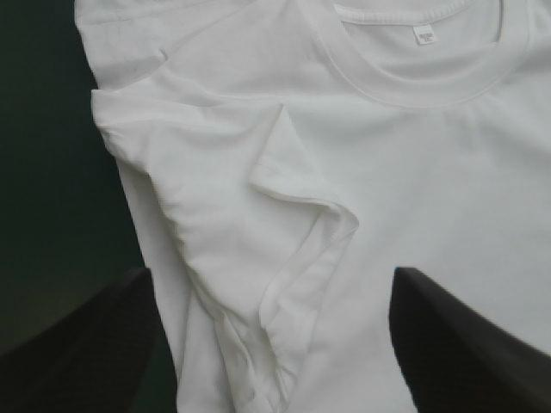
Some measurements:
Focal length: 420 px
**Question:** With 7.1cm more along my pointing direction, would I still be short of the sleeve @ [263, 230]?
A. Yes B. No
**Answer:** A. Yes

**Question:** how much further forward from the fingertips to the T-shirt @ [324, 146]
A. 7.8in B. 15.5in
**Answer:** A. 7.8in

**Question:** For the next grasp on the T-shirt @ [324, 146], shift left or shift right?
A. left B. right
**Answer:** B. right

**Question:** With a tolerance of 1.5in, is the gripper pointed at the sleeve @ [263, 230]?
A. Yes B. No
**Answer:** B. No

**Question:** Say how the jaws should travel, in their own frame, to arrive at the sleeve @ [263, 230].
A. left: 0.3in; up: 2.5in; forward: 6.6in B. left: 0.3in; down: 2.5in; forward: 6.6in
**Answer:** B. left: 0.3in; down: 2.5in; forward: 6.6in

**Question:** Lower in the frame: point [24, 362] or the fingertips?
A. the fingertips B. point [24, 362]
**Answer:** B. point [24, 362]

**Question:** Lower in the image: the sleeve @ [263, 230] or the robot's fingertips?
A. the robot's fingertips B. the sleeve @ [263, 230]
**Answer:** A. the robot's fingertips

